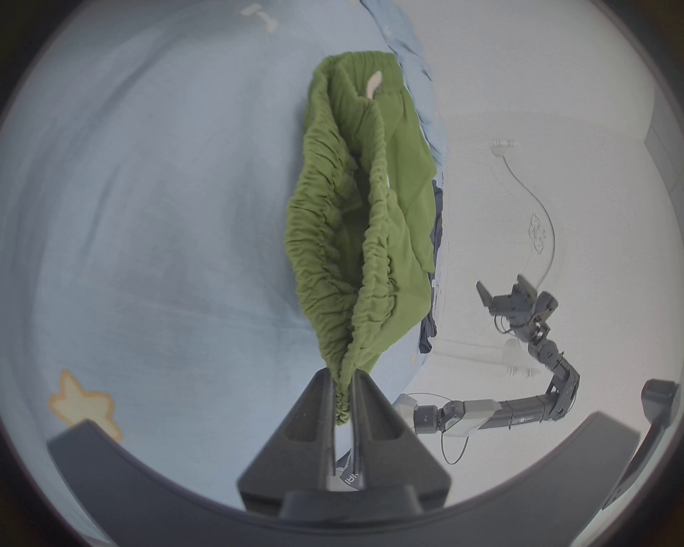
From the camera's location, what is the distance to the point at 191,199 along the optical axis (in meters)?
0.063

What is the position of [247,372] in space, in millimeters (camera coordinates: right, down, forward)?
(-54, 56, 90)

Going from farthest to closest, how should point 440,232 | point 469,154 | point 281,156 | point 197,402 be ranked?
1. point 469,154
2. point 440,232
3. point 281,156
4. point 197,402

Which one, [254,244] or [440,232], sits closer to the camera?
[254,244]

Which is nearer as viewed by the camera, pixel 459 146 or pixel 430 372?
pixel 430 372

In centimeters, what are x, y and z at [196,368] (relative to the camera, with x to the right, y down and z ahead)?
(-6.8, 4.5, 6.7)

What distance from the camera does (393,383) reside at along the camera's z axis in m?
0.358

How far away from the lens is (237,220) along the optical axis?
83 millimetres

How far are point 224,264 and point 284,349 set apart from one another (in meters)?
0.065

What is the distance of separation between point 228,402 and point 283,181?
0.132 metres

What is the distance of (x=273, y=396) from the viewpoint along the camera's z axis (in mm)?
104

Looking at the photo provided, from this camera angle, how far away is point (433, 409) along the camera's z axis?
0.404 m

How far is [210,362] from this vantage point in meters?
0.073

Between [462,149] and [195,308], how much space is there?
1575 mm

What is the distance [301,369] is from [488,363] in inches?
39.37

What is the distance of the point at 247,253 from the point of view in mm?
89

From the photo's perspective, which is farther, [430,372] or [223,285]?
[430,372]

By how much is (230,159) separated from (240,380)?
117 millimetres

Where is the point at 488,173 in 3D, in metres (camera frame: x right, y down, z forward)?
(0.912, -0.627, 0.871)

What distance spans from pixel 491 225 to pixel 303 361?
3.720ft

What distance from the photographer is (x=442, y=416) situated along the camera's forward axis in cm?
37.8

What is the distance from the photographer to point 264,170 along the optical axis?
3.62 inches

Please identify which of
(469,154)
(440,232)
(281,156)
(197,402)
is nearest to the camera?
(197,402)
